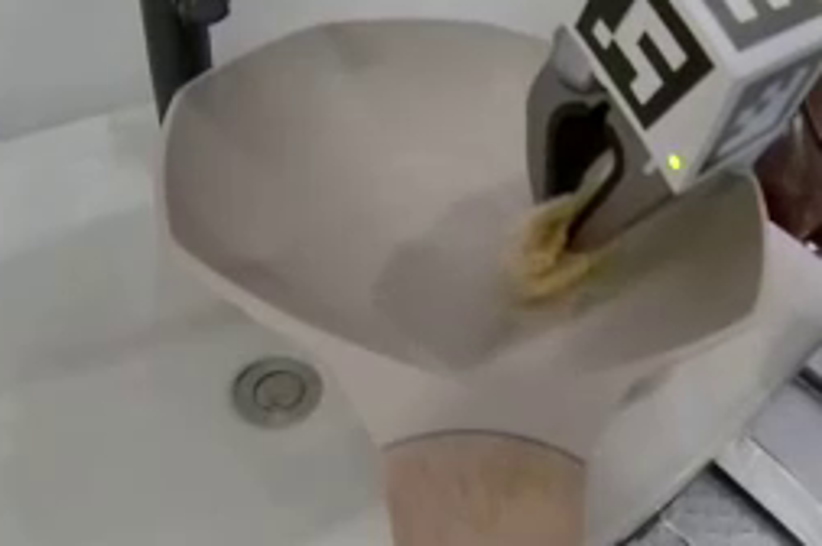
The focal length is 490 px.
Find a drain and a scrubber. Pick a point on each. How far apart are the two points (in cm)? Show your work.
Drain: pixel (281, 388), depth ≈ 32.2 cm
Scrubber: pixel (544, 238), depth ≈ 28.2 cm
Gap across the image ≈ 19.7 cm
Depth gap = 32.2 - 28.2 = 4.0 cm
Straight-line distance = √(gap across the image² + depth gap²) = √(19.7² + 4.0²) = 20.1 cm
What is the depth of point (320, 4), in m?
0.360
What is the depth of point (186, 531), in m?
0.251
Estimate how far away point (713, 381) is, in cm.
22.3
